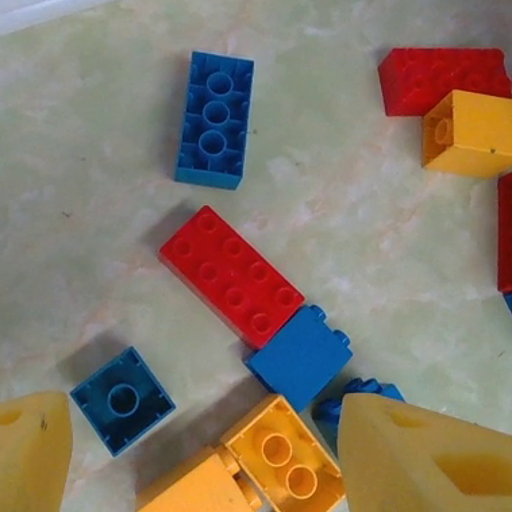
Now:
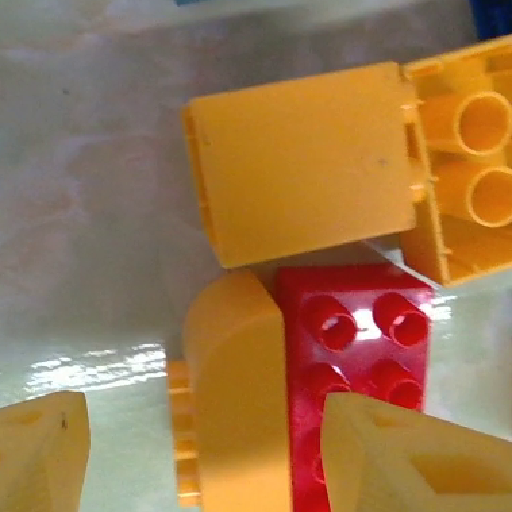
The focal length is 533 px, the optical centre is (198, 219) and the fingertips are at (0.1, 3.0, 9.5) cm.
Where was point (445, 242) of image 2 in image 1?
out of view
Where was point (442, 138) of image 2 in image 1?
[259, 465]
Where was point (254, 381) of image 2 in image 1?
out of view
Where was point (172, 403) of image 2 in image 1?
out of view
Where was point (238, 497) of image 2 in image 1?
out of view
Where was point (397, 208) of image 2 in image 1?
out of view
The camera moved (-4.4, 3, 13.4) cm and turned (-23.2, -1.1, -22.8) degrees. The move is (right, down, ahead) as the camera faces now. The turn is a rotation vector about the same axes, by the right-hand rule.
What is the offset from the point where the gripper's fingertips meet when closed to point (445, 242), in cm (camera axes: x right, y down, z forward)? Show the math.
Match in image 1: out of view, so can't triangulate
Depth by eye ≈ 12.3 cm
Right of the camera = (x - centre x) · depth / focal length = (445 - 198) · 12.3 / 533 = 5.7 cm
Down from the camera = (y - centre y) · depth / focal length = (242 - 219) · 12.3 / 533 = 0.5 cm
Offset = (right, down, depth) - fingertips = (5.7, 0.5, 12.3) - (0.1, 3.0, 9.5) = (5.6, -2.5, 2.8) cm
Between the fingers? no
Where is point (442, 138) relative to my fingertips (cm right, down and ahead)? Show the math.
Match in image 1: (259, 465)
Lens distortion: small
Corrected for the turn = (259, 465) rotated by (23.2, 1.1, 22.8) degrees = (212, 245)
Shift in x = 212 - 442 = -230 px
Pixels from centre = 212 - 198 = 14 px
Depth = (focal length · move right - pixels from centre · move ahead) / shift = (533 · (-4.4) - 14 · 13.4) / (-230) = (-2345.2 - 187.6) / (-230) = -2532.8 / (-230) = 11.0 cm
Right of the camera = (x - centre x) · depth / focal length = (442 - 198) · 11.0 / 533 = 5.0 cm
Down from the camera = (y - centre y) · depth / focal length = (138 - 219) · 11.0 / 533 = -1.7 cm
Offset = (right, down, depth) - fingertips = (5.0, -1.7, 11.0) - (0.1, 3.0, 9.5) = (4.9, -4.7, 1.5) cm
Between the fingers? no
